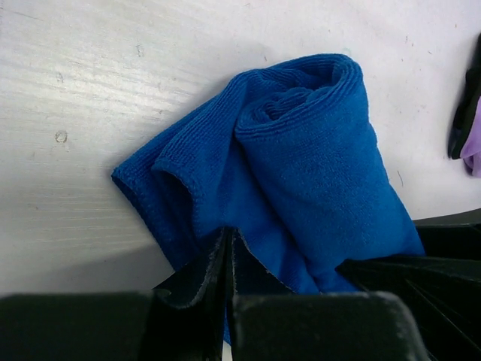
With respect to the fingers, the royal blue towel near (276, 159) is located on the right.
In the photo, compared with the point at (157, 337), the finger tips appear higher.
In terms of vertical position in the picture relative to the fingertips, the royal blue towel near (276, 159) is further up.
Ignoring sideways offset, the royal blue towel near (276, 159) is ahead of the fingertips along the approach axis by 1.4 centimetres.
